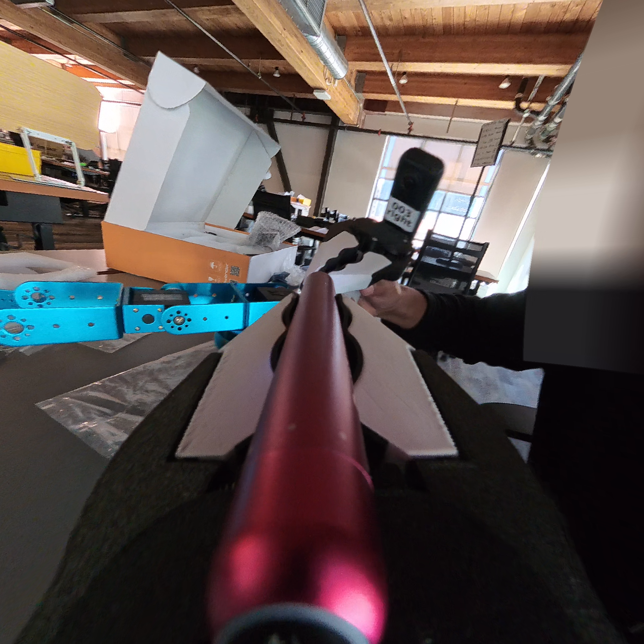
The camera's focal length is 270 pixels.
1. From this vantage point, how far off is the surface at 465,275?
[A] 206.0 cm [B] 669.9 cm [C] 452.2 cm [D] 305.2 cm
A
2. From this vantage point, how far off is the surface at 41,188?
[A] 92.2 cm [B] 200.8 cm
A
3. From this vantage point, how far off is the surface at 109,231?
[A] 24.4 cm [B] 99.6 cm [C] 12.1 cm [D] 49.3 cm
D
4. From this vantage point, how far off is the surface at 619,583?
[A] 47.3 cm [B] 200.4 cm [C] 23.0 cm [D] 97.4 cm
C
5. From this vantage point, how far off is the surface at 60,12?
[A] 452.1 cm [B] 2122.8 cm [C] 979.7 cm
A
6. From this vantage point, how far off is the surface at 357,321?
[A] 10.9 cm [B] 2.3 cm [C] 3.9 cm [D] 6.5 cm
A
